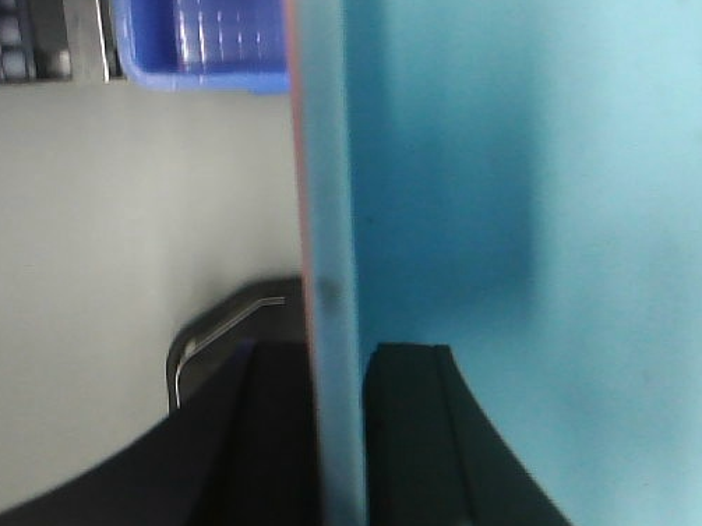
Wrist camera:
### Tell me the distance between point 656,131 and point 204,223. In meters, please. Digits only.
0.890

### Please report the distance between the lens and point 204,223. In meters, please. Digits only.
1.010

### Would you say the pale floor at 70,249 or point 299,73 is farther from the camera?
pale floor at 70,249

